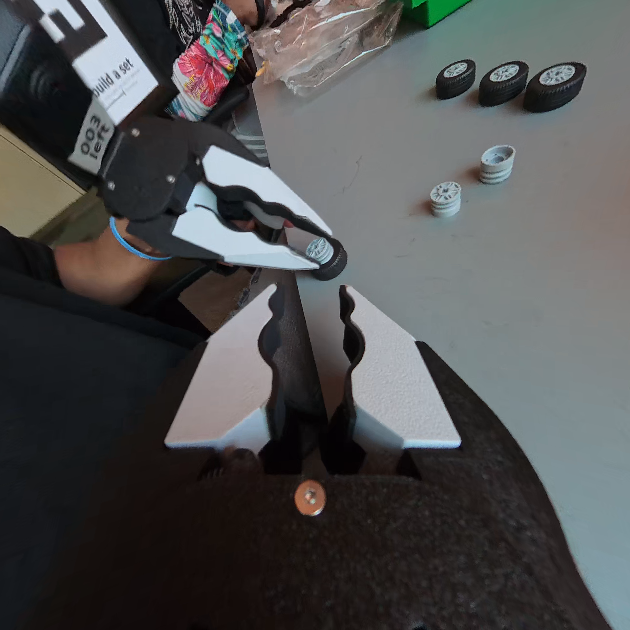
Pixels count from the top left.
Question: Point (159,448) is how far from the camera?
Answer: 6.2cm

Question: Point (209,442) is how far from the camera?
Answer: 6.3cm

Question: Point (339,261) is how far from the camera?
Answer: 18.7cm

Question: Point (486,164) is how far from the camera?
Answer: 16.7cm

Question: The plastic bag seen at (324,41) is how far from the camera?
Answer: 33.9cm

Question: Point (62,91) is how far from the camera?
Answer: 12.7cm

